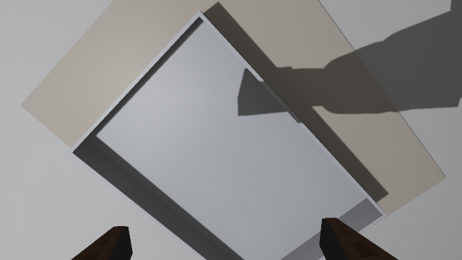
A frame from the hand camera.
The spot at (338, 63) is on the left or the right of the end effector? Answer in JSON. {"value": "right"}
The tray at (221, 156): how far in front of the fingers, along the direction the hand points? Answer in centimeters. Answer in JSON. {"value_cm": 13.5}
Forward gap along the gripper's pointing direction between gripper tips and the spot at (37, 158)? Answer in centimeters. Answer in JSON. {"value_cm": 14.7}
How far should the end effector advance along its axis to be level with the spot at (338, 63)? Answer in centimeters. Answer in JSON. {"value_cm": 13.5}
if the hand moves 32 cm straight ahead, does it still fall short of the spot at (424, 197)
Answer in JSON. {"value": false}
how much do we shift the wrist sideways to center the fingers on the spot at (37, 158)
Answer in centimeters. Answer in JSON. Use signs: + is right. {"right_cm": -17.4}
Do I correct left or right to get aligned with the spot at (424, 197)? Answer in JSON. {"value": "right"}
